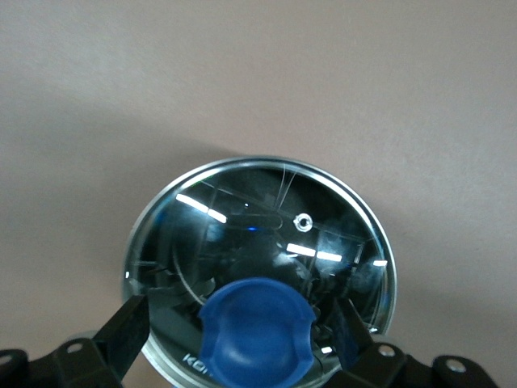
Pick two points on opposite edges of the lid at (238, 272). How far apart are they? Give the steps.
Physical span ≈ 16.6 cm
Edge pixels: (124, 272), (394, 272)
Span in pixels = 394 - 124 = 270 px
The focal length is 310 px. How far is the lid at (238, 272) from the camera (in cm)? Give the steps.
Depth = focal length · physical span / span in pixels = 310 · 16.6 / 270 = 19.1 cm
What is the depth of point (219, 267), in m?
0.197
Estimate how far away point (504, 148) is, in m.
0.268
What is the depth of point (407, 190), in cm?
27.3
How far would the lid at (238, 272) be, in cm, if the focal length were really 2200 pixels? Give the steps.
Depth = focal length · physical span / span in pixels = 2200 · 16.6 / 270 = 135.3 cm
